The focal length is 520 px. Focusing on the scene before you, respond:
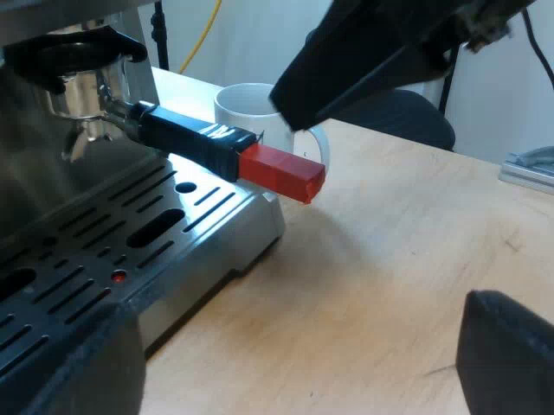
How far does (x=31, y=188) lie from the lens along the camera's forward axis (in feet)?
1.264

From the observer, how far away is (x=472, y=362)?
4.44 inches

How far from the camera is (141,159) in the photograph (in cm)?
47.6

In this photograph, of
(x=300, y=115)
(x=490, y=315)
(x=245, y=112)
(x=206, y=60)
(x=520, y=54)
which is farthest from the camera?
(x=206, y=60)

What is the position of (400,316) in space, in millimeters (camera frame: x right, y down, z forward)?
(91, 76, 415)

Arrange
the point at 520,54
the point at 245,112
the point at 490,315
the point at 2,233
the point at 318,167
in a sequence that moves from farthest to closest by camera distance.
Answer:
1. the point at 520,54
2. the point at 245,112
3. the point at 2,233
4. the point at 318,167
5. the point at 490,315

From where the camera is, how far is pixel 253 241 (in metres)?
0.432

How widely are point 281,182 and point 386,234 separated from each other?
0.246 m

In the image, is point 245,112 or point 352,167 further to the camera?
point 352,167

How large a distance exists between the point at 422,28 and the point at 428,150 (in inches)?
17.83

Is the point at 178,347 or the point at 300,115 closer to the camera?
the point at 300,115

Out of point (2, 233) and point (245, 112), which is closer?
point (2, 233)

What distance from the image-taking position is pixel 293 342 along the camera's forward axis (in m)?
0.389

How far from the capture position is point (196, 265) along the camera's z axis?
379 millimetres

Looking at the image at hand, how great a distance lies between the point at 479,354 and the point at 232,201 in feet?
1.105

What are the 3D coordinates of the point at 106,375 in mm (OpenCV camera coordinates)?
(-33, 29, 100)

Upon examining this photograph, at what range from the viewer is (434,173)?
23.56 inches

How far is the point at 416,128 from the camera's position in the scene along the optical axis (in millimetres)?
1014

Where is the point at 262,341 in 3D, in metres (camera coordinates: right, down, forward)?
(-0.016, 0.089, 0.388)

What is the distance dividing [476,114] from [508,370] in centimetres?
132.3

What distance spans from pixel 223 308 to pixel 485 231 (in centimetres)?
26.7

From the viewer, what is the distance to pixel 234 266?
0.414 metres

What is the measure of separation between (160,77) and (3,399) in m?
0.766
